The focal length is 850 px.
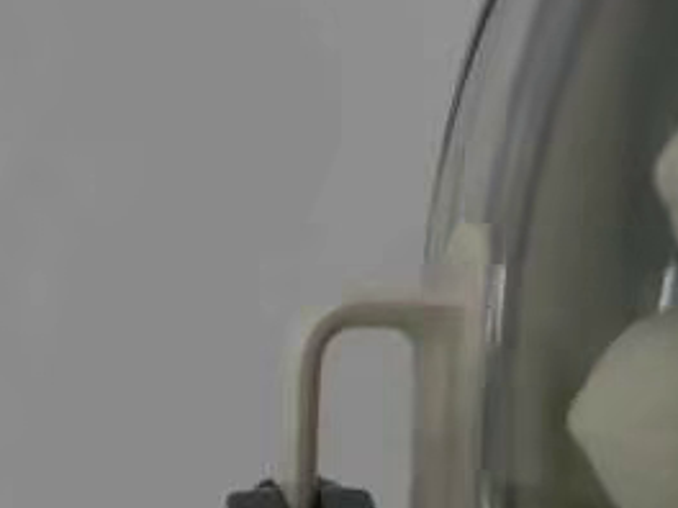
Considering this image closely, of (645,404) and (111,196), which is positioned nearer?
(645,404)

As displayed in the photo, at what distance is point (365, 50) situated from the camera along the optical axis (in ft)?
1.629

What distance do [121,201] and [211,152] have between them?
61mm

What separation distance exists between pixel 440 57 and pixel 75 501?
0.342 m

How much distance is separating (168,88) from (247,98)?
0.047 metres

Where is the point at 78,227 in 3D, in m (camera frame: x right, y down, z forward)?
(-0.157, -0.016, 0.497)

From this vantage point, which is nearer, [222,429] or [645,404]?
[645,404]

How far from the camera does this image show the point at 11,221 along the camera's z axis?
19.47 inches

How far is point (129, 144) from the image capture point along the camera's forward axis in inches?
19.48

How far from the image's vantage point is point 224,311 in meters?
0.502

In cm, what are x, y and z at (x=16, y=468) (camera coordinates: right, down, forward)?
(-19.7, 13.1, 49.4)

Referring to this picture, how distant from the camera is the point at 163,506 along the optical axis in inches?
19.64

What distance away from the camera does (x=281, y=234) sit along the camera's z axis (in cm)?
50.3

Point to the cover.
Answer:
(568,147)

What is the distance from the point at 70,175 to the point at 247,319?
136mm

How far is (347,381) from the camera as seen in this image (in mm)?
505

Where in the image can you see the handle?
(342, 357)

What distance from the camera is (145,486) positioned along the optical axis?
1.634 feet
